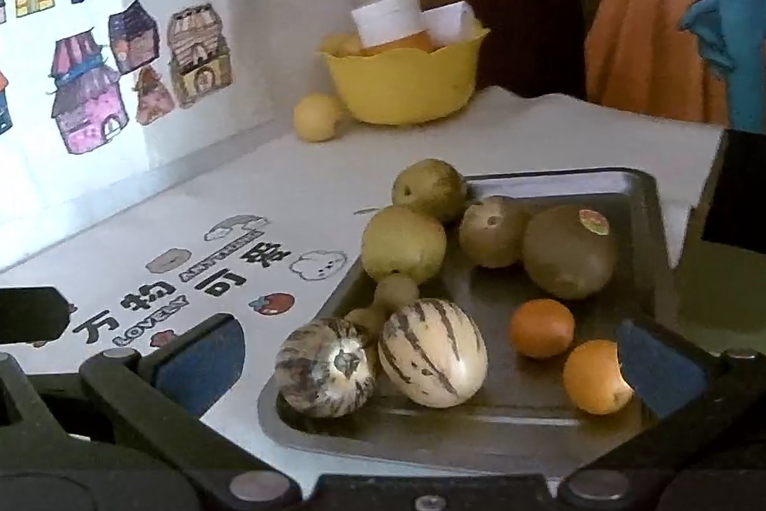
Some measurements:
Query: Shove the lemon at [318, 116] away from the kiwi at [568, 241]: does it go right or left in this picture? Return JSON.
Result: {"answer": "left"}
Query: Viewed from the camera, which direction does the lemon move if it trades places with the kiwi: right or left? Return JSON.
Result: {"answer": "right"}
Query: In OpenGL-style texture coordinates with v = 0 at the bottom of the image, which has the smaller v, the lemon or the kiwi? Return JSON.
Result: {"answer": "the kiwi"}
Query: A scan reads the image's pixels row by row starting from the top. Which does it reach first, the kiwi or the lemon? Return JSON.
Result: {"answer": "the lemon"}
